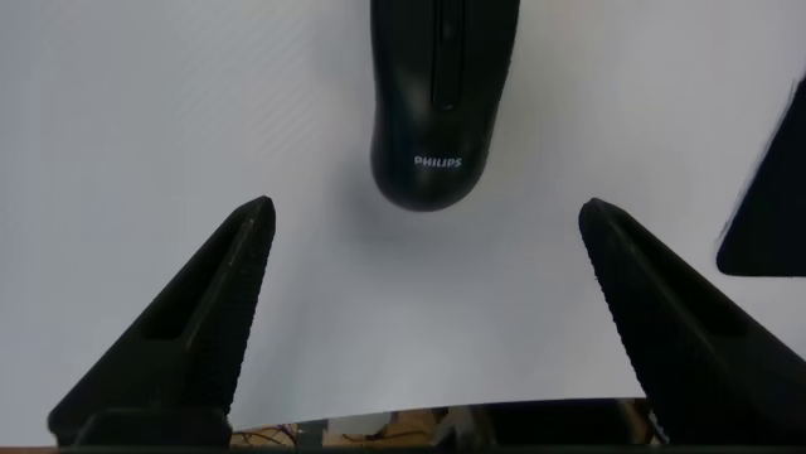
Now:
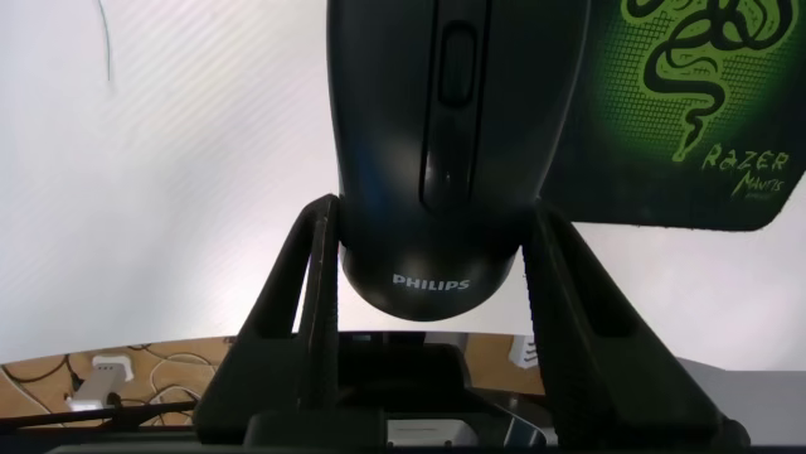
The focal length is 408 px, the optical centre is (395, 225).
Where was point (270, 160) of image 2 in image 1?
[522, 226]
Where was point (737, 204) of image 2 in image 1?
out of view
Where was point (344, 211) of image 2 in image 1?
on the gripper
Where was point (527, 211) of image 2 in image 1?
on the gripper
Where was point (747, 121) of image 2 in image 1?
out of view
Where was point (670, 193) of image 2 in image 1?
out of view
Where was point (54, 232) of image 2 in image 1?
[284, 309]
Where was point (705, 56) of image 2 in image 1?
out of view
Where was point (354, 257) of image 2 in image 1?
on the gripper
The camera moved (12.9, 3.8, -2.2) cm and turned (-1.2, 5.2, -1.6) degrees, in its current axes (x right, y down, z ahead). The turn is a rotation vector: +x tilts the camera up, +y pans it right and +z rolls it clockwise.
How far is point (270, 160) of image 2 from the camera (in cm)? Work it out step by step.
Match in image 1: (522, 226)
Lens distortion: small
Corrected for the turn = (522, 226) rotated by (1.2, -5.2, 1.6) degrees = (482, 220)
Shift in x = 482 - 270 = 212 px
Pixels from centre = 482 - 395 = 87 px
Depth = (focal length * move right - pixels from centre * move ahead) / shift = (408 * 12.9 - 87 * (-2.2)) / 212 = (5263.2 - (-191.4)) / 212 = 5454.6 / 212 = 25.7 cm
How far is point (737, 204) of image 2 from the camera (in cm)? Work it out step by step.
Match in image 1: out of view, so can't triangulate
Estimated depth ≈ 32.3 cm
